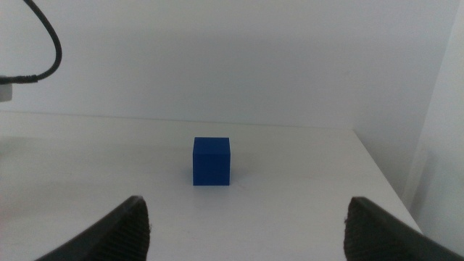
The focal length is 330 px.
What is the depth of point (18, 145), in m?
0.546
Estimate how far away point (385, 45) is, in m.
0.587
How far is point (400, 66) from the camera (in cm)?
59.9
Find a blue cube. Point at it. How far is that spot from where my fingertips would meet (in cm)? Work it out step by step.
Where the fingertips would meet: pixel (247, 220), depth ≈ 11.9 cm
Blue cube: pixel (212, 148), depth ≈ 44.4 cm
Forward = object depth − fingertip depth = 44.4 − 11.9 = 32.5 cm
Right of the fingertips ≈ -2.8 cm
Down from the fingertips ≈ -1.0 cm
Distance = √(forward² + right² + down²) = √(32.5² + (-2.8)² + (-1.0)²) = 32.6 cm
